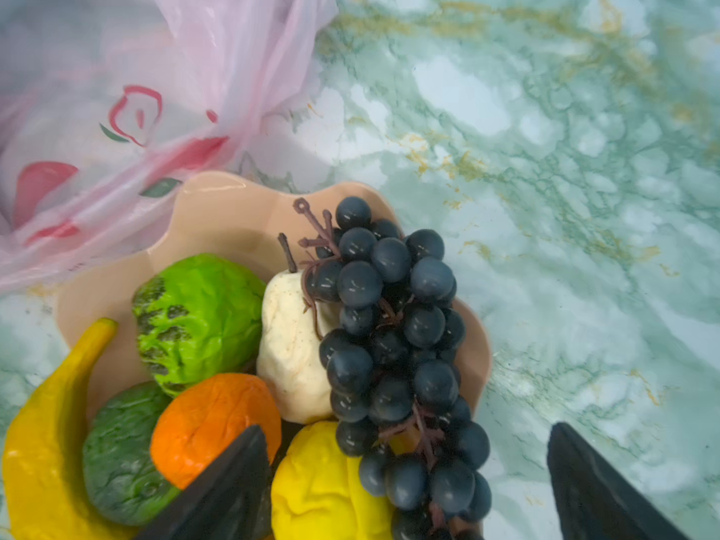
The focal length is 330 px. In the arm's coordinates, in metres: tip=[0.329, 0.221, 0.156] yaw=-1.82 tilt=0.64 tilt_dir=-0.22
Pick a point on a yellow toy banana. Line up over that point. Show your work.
Yellow toy banana: at (60, 526)
Spot straight below the gripper: (401, 403)
Error right in the image ≈ -0.161 m
Error up in the image ≈ -0.057 m
Image right, in the arm's axes = (cos(yaw), sin(yaw)) = (cos(-1.82), sin(-1.82)) = (-0.247, -0.969)
Image up, in the arm's axes = (-sin(yaw), cos(yaw)) = (0.969, -0.247)
Move = error right × image right + error up × image up = -0.161 × (-0.247, -0.969) + (-0.057) × (0.969, -0.247) = (-0.015, 0.170) m
New position = tip + move = (0.329, 0.221) + (-0.015, 0.170) = (0.314, 0.391) m
Distance to move = √((-0.015)² + 0.170²) = 0.171 m
Lined up before moving (within 0.02 m)? 0.171 ≥ 0.02, so no
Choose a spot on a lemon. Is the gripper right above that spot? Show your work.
Lemon: at (330, 520)
Spot straight below the gripper: (401, 403)
Error right in the image ≈ -0.033 m
Error up in the image ≈ -0.053 m
Image right, in the arm's axes = (cos(yaw), sin(yaw)) = (cos(-1.82), sin(-1.82)) = (-0.247, -0.969)
Image up, in the arm's axes = (-sin(yaw), cos(yaw)) = (0.969, -0.247)
Move = error right × image right + error up × image up = -0.033 × (-0.247, -0.969) + (-0.053) × (0.969, -0.247) = (-0.043, 0.045) m
New position = tip + move = (0.329, 0.221) + (-0.043, 0.045) = (0.286, 0.266) m
Distance to move = √((-0.043)² + 0.045²) = 0.062 m
Lined up (within 0.02 m)? 0.062 ≥ 0.02, so no
